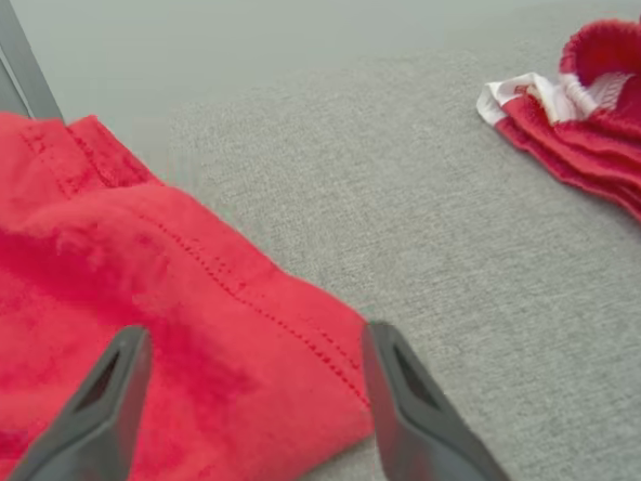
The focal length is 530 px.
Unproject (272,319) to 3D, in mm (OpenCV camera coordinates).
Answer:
(-13, 22, 148)

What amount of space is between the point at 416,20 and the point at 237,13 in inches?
8.11

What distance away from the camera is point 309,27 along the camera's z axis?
63.0 cm

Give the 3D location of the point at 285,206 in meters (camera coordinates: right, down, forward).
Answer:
(-0.015, -0.014, 0.225)

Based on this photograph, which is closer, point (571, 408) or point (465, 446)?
point (465, 446)

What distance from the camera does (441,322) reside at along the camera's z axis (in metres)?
0.169

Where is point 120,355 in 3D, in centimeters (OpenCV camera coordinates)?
(-3.5, 2.0, 9.0)

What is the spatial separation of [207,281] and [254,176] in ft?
0.328

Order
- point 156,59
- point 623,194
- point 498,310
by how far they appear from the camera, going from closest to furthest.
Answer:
point 498,310 < point 623,194 < point 156,59

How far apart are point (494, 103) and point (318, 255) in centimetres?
11.9

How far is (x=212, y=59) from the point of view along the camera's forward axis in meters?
0.618

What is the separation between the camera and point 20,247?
0.180m

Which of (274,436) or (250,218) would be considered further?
(250,218)

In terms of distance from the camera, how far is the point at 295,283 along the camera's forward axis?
0.163 m

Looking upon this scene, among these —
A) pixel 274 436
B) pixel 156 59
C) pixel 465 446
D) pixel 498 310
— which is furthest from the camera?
pixel 156 59

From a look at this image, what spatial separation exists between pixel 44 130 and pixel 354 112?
5.94 inches

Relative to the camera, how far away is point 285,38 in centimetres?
62.9

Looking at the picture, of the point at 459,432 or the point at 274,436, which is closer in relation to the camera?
the point at 459,432

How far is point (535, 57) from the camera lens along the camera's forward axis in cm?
31.6

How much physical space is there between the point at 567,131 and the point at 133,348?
0.661ft

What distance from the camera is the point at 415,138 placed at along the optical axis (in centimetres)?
25.7

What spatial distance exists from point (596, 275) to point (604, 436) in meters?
0.057

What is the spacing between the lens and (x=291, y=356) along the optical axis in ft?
0.458
